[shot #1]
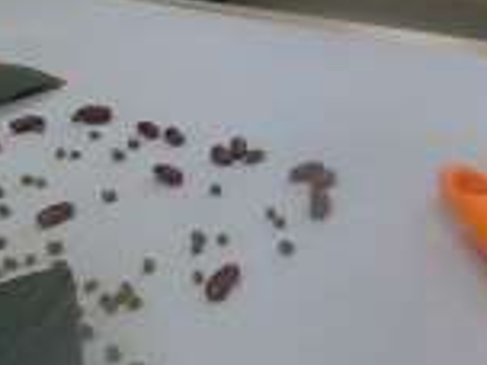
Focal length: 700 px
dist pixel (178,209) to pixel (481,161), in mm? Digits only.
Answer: 137
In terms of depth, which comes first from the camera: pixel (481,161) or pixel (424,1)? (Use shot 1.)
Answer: pixel (481,161)
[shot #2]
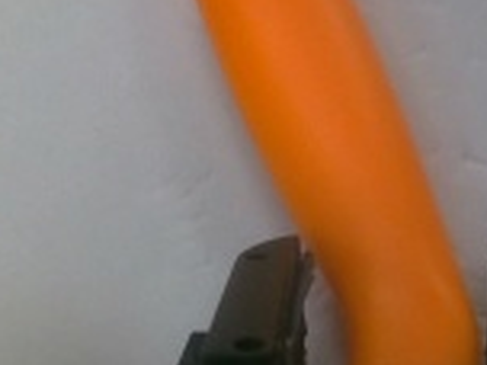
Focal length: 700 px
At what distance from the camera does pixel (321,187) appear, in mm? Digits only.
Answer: 91
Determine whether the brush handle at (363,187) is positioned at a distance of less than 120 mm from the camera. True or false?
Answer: true
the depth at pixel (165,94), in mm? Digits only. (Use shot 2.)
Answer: 132
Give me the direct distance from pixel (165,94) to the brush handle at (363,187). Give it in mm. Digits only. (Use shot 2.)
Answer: 55
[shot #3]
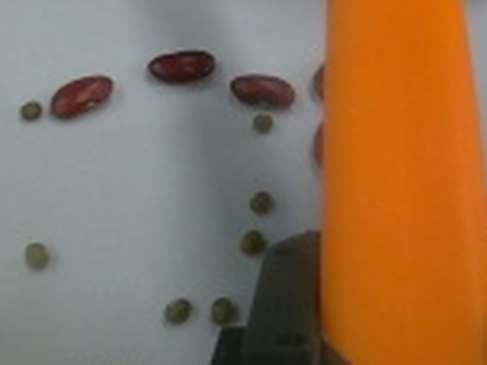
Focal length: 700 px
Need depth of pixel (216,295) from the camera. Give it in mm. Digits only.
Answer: 148
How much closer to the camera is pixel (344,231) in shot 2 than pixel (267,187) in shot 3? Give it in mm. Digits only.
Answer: 76
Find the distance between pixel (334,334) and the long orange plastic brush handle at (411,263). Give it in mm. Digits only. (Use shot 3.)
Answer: 12
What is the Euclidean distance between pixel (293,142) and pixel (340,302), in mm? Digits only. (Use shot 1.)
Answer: 131
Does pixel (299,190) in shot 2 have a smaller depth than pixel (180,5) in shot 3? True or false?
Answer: true
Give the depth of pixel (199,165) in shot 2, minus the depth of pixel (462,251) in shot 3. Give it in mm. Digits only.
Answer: 48
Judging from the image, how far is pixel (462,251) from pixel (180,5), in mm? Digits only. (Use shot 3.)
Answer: 135
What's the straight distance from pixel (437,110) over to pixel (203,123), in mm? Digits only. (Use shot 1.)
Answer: 123
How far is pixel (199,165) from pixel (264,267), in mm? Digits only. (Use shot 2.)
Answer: 43
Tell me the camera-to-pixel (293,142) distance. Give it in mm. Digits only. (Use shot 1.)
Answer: 340
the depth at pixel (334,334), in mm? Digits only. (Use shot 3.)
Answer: 79
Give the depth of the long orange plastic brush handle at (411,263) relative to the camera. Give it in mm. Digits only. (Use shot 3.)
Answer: 78
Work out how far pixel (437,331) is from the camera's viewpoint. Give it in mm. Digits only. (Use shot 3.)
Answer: 74
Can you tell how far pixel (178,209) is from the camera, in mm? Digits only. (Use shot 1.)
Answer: 287
